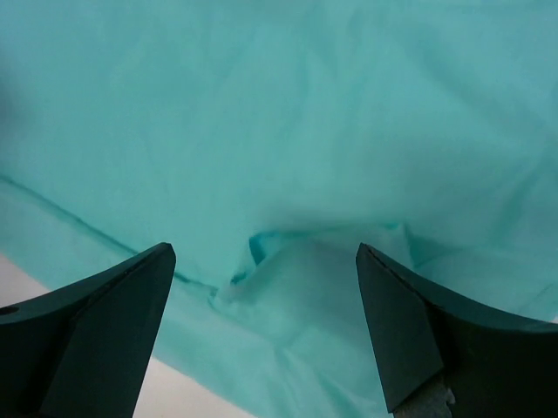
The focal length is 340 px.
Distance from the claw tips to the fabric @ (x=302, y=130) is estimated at 4.3 in.
